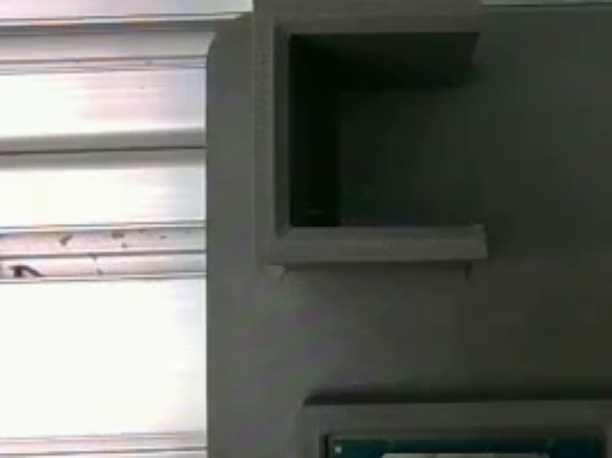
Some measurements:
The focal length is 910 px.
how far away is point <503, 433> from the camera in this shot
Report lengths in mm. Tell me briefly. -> About 153 mm.
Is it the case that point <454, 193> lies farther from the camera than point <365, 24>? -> Yes.
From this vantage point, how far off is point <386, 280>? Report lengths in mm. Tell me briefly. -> I'd say 166 mm.
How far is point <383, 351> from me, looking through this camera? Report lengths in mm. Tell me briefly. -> Depth: 165 mm.
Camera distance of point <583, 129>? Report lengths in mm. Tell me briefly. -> About 163 mm.
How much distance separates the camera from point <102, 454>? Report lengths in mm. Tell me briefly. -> Around 177 mm.
